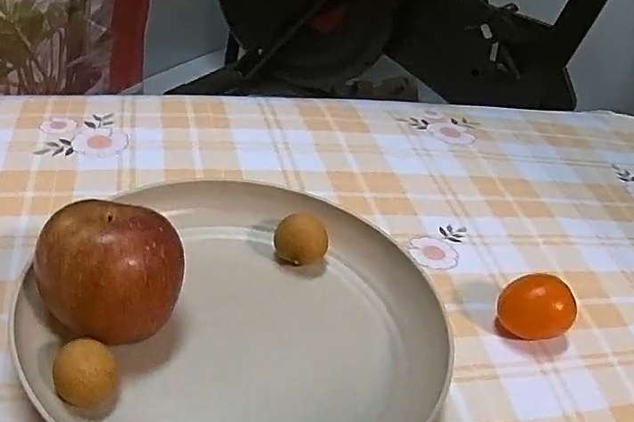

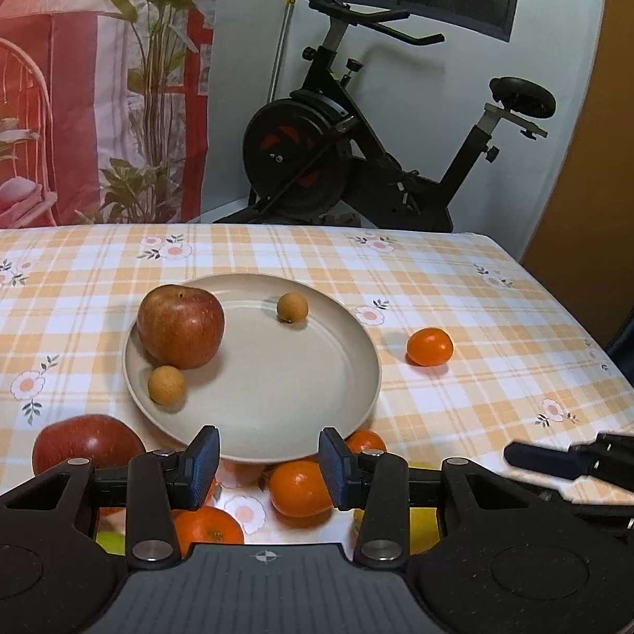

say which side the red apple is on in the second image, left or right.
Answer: left
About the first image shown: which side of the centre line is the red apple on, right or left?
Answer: left
